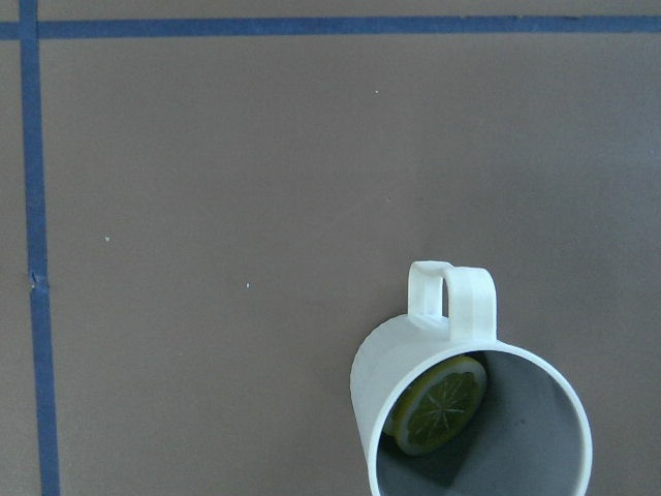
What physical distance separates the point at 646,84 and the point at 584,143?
0.165 ft

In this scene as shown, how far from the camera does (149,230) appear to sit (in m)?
0.257

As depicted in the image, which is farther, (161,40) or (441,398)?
(161,40)

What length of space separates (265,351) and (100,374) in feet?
0.290

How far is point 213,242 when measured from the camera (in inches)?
10.20

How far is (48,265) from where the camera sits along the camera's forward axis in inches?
10.00

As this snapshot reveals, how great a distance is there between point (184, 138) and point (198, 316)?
0.314 feet

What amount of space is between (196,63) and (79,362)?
0.171 metres

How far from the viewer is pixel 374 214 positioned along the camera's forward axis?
0.866 feet

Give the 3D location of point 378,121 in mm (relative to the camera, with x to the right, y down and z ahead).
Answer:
(26, -71, 263)

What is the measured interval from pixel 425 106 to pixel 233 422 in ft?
0.662

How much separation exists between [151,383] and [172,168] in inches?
4.57

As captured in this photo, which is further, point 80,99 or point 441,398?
point 80,99

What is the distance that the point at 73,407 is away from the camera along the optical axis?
256 mm

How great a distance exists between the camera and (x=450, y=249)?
0.267 m

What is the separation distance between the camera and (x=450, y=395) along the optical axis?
0.232m

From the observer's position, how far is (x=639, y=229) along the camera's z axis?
0.273 m

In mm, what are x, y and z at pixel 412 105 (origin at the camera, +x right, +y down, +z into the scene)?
(45, -80, 264)

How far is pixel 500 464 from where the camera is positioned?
8.58 inches

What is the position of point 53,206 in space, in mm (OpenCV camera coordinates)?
(-147, -24, 254)
